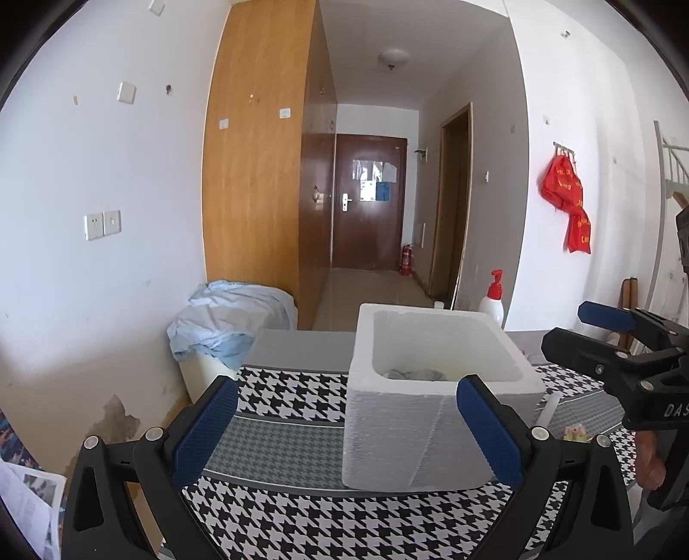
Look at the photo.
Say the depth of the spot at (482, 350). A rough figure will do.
The depth is 0.29 metres.
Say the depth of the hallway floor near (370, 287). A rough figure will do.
The depth is 3.27 metres.
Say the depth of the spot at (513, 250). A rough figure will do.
The depth is 1.35 metres.
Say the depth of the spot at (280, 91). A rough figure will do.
The depth is 1.07 metres.
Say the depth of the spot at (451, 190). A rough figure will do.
The depth is 2.51 metres.
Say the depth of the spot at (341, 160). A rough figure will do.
The depth is 3.45 metres.
